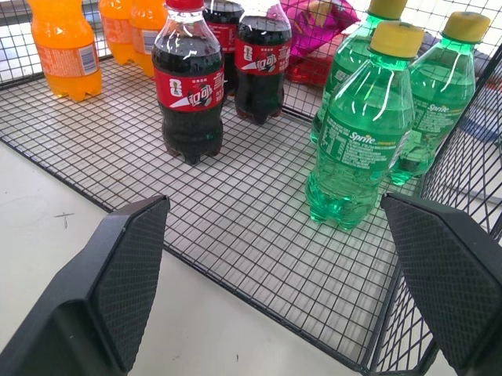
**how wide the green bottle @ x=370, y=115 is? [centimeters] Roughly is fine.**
5 cm

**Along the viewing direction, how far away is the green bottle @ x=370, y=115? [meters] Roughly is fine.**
0.20 m

